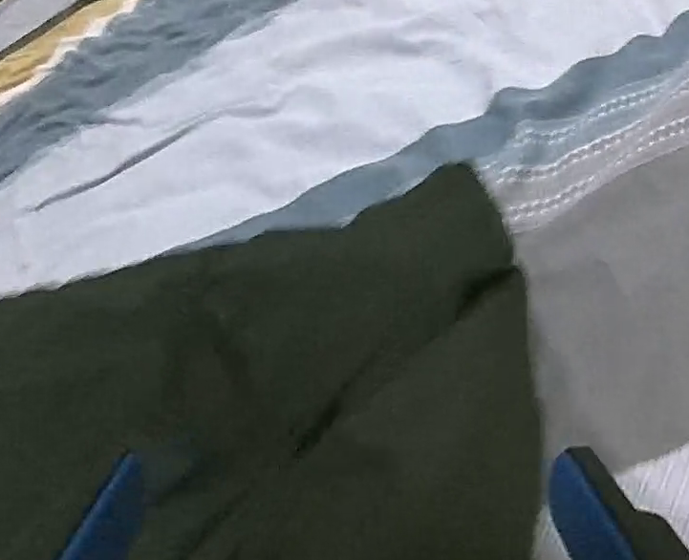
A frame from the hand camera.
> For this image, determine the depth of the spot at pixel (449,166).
34.7 cm
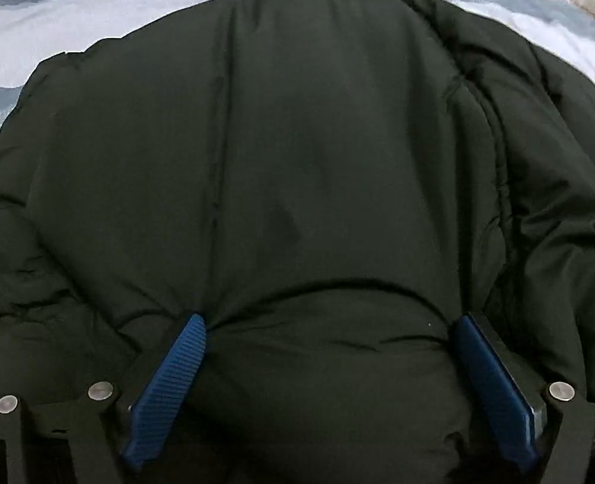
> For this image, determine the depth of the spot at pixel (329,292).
10.8 cm
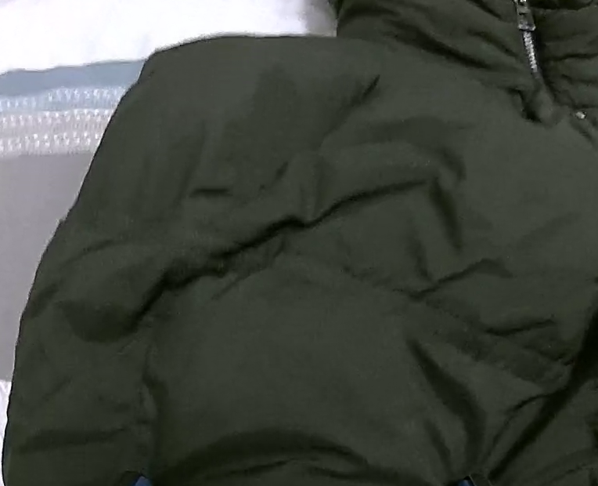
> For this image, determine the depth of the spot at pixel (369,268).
12.5 cm
